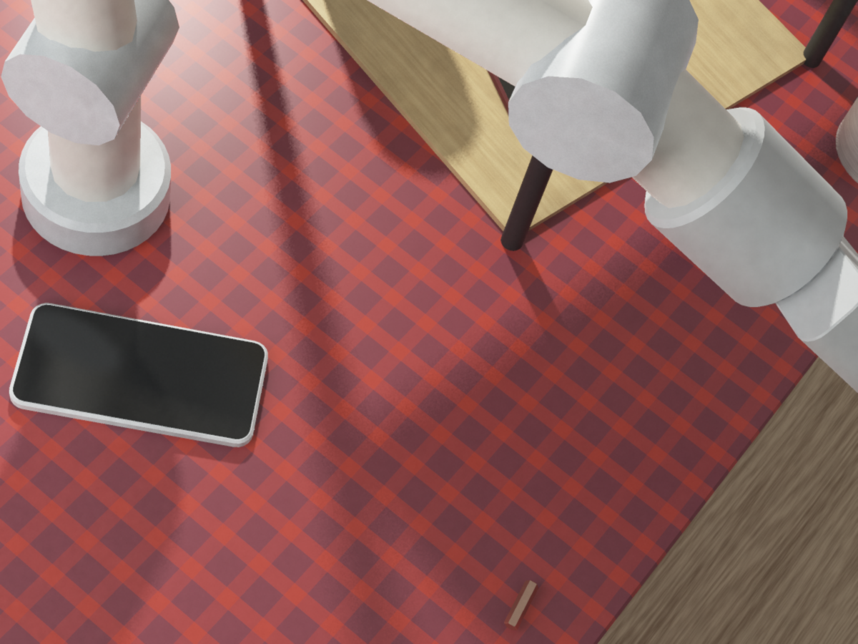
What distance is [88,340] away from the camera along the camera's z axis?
3.144ft

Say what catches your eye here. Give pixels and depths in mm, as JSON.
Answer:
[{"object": "phone", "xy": [139, 375], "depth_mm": 953}]

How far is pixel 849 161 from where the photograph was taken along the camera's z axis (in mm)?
1120

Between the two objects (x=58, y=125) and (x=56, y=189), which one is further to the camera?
(x=56, y=189)

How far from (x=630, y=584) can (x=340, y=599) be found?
0.17 metres

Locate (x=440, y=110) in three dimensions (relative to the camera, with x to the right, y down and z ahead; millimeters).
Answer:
(8, -143, 1087)

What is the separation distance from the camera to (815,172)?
0.79 meters

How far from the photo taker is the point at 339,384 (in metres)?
0.98

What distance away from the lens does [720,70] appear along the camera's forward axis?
1145mm

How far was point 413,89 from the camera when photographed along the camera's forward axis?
3.583 ft

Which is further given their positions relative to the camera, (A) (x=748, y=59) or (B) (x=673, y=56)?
(A) (x=748, y=59)

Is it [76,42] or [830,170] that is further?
[830,170]

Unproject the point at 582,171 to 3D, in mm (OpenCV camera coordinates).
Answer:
(72, -71, 756)

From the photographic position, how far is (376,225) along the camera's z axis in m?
1.04

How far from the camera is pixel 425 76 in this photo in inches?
43.27

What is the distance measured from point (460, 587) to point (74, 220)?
31.7 cm

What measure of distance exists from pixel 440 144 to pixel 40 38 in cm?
30.9

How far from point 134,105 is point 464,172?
25.4 cm
